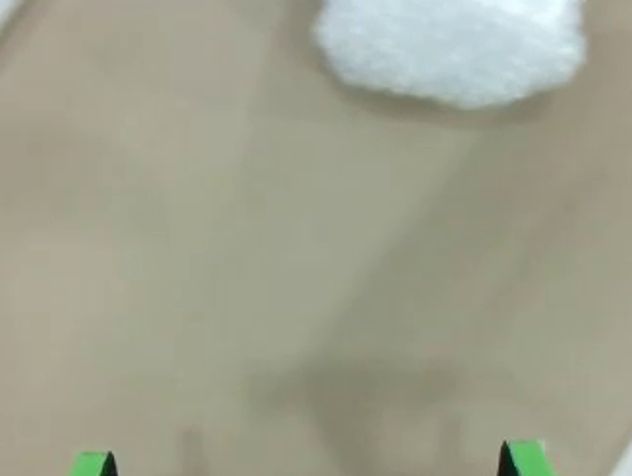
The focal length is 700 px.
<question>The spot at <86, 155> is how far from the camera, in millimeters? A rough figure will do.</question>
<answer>About 259 mm</answer>
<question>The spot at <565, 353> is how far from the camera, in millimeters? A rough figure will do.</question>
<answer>About 271 mm</answer>
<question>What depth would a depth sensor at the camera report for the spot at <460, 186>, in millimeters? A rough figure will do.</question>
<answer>About 276 mm</answer>
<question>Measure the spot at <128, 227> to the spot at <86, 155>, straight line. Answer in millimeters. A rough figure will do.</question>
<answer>About 33 mm</answer>
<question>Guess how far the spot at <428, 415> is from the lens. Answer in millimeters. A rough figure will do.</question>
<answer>About 260 mm</answer>
